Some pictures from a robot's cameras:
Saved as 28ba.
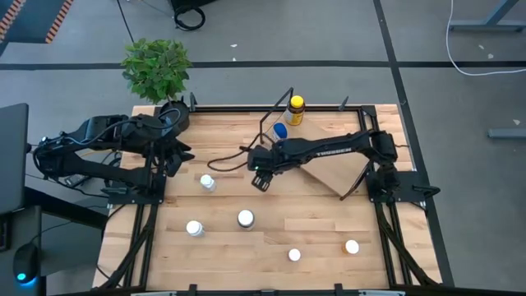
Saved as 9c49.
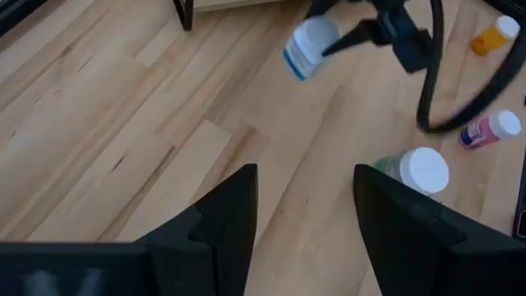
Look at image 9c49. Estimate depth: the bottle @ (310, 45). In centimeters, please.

35.3

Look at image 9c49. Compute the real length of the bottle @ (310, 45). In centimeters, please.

7.4

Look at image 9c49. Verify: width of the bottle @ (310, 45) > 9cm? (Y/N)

N

